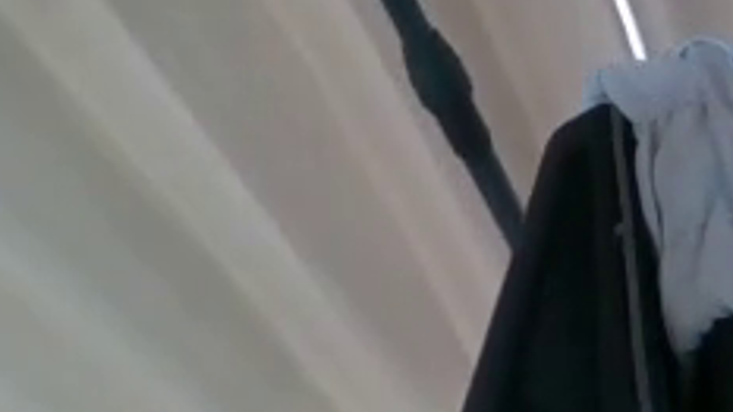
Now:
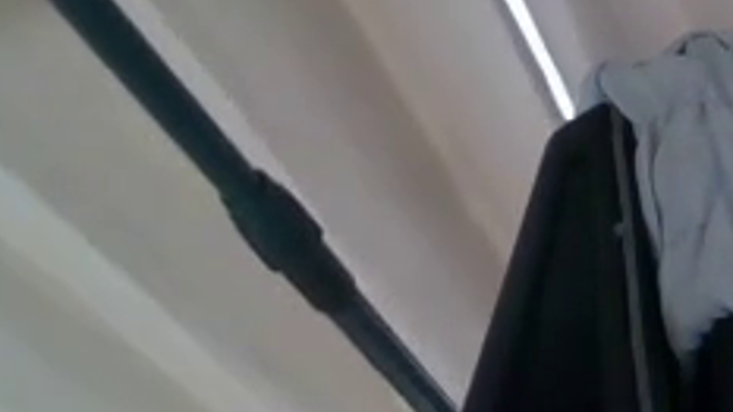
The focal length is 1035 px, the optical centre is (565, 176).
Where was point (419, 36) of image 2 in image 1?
out of view
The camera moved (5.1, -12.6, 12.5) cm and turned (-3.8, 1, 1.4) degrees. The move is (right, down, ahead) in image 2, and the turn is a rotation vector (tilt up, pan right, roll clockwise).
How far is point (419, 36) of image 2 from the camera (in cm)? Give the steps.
Match in image 1: out of view, so can't triangulate
Depth: about 78.8 cm
